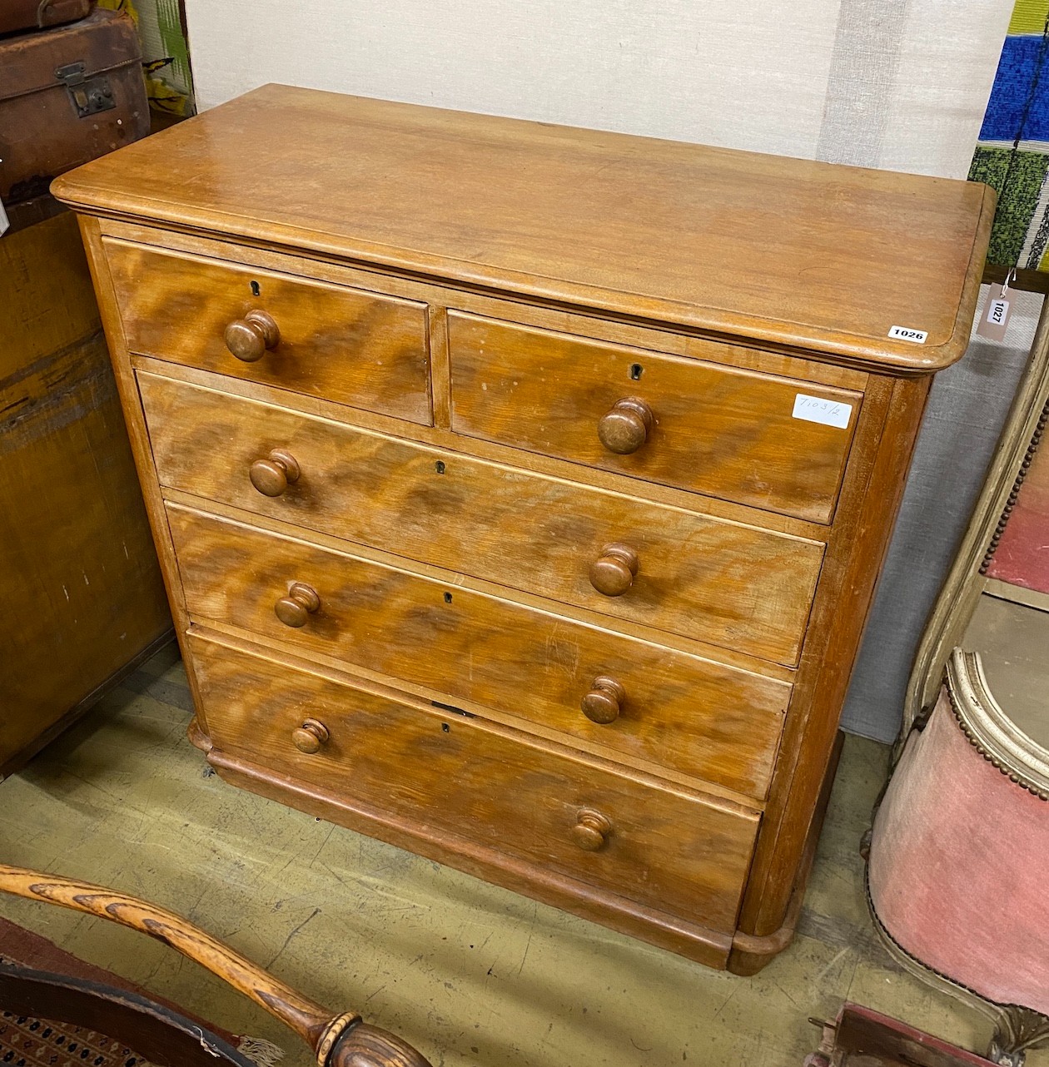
the drawer front at pixel (x=491, y=518) depth value: 1.86 m
distance from camera to the top left short drawer at pixel (x=275, y=329): 1.81 m
max dimension of the top right short drawer at pixel (x=653, y=413): 0.43 m
measured distance the top right short drawer at pixel (x=653, y=413) to the top left short drawer at pixel (x=275, y=329): 0.45 m
physical length of the top left short drawer at pixel (x=275, y=329): 0.37 m
